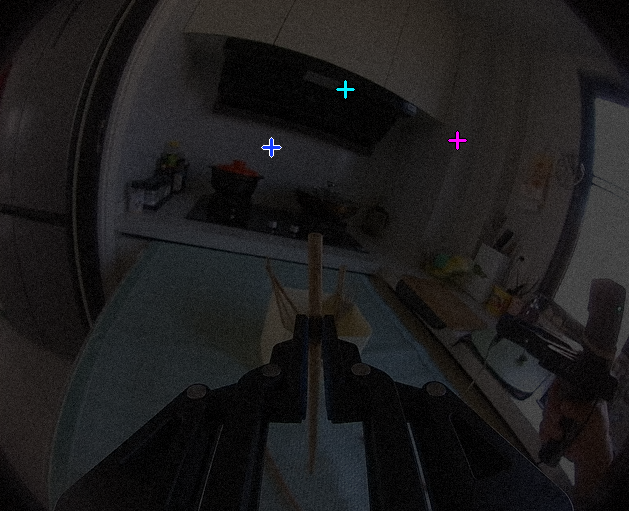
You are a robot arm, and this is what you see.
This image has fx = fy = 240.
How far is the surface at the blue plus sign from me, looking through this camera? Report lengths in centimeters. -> Approximately 117.2 centimetres.
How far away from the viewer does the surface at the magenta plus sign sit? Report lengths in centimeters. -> Approximately 88.3 centimetres.
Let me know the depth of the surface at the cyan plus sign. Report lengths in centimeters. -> Approximately 88.4 centimetres.
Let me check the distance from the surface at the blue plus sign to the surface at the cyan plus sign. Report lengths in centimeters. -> Approximately 49.1 centimetres.
